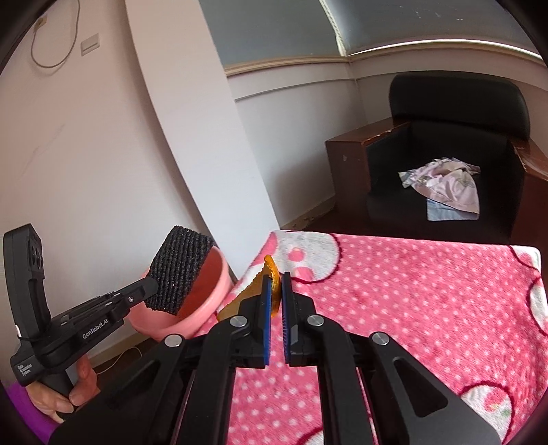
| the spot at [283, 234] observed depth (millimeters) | 404 |
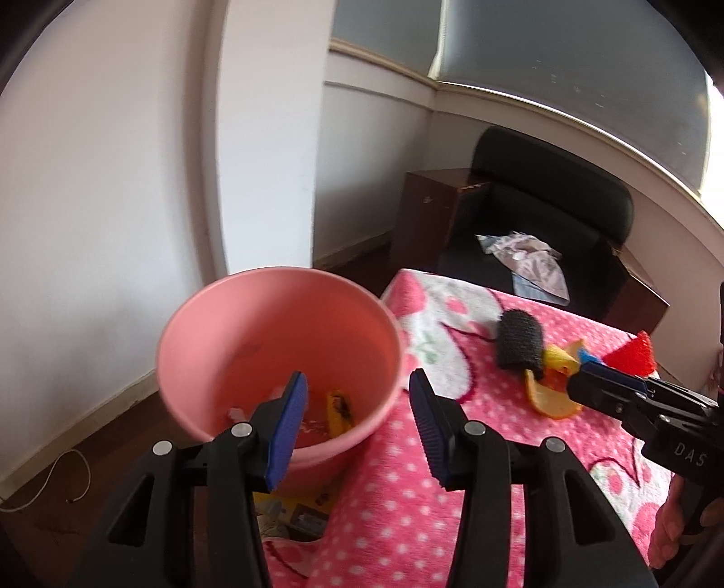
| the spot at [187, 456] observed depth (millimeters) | 66 |
